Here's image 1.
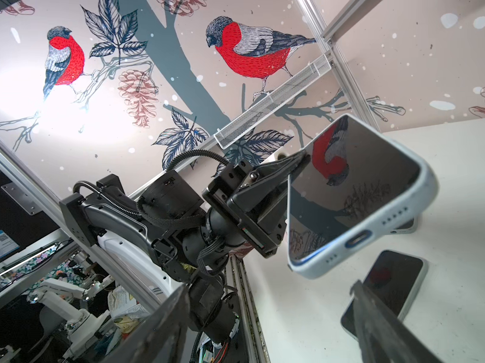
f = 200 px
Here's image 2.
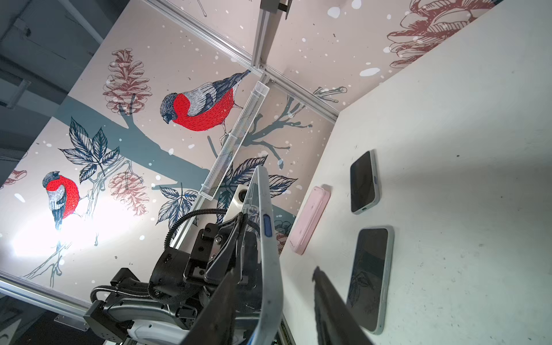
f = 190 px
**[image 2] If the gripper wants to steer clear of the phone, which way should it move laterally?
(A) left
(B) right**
A

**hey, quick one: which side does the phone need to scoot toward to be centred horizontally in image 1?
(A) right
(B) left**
B

